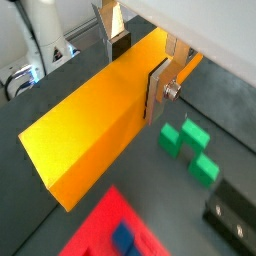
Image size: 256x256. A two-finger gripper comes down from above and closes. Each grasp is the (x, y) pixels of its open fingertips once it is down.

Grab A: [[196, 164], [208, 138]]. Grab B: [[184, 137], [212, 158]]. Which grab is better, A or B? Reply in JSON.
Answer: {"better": "A", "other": "finger_hits_object"}

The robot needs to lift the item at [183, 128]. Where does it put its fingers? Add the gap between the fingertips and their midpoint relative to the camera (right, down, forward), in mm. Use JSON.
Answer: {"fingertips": [[177, 130], [205, 154]], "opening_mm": 79, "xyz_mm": [166, 25, 393]}

